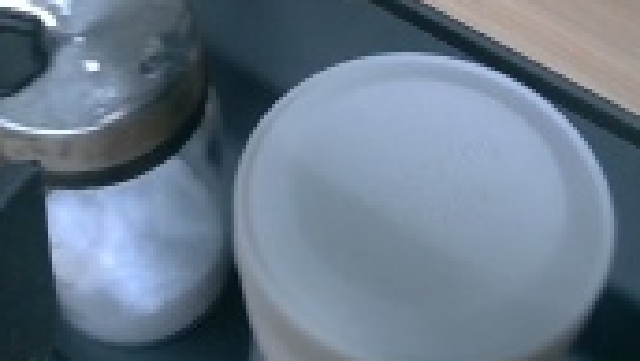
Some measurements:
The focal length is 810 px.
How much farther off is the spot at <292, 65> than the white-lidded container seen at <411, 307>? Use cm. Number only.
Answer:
20.8
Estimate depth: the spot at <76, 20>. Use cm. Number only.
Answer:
17.7
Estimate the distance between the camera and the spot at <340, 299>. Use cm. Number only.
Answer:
10.9
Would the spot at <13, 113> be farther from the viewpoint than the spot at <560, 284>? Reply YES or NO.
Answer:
YES
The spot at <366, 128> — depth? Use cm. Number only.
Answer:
12.3
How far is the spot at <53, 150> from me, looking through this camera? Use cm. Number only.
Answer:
16.8
